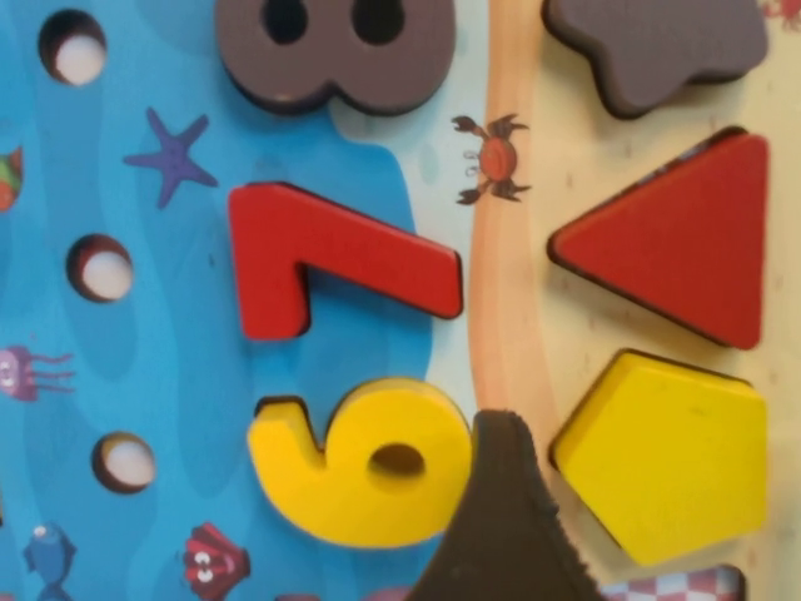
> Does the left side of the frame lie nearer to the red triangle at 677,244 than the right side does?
no
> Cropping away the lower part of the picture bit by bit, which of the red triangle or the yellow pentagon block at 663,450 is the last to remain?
the red triangle
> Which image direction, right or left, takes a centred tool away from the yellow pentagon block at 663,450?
left
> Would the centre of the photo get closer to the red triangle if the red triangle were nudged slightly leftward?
yes
